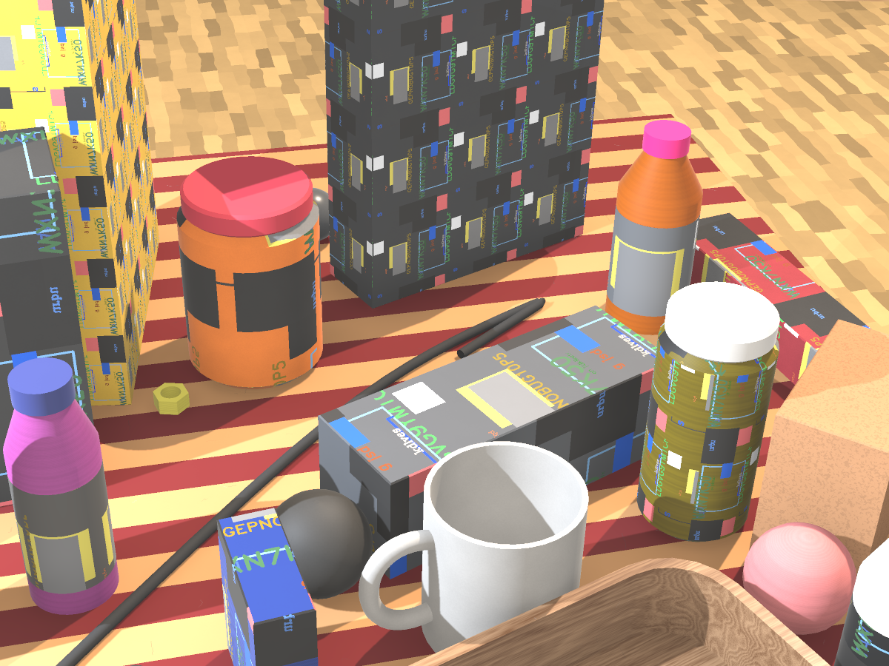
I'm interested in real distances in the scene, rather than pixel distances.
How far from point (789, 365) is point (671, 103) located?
2242 millimetres

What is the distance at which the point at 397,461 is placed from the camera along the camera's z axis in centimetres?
73.6

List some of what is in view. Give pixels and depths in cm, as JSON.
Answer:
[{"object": "ball", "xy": [327, 539], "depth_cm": 71.2}, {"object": "mug", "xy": [480, 571], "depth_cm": 66.5}]

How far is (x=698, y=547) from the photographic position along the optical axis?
786mm

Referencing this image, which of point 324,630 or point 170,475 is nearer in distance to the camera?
point 324,630

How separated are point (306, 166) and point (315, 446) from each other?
0.363 meters

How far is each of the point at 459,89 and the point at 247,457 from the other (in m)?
0.280

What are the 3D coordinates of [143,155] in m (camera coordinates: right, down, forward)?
(-0.205, -0.121, 0.967)

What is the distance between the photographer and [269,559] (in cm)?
64.5

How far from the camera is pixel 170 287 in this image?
3.263 ft

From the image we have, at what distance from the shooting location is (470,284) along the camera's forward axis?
1008 mm

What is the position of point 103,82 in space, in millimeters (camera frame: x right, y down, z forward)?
(-192, -141, 799)

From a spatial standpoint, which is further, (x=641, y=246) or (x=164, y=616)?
(x=641, y=246)

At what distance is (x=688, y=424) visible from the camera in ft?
2.431

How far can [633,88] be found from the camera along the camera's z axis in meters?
3.139

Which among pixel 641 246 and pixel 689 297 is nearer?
pixel 689 297

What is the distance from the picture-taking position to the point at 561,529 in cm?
72.8

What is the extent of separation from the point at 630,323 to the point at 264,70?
2345 mm
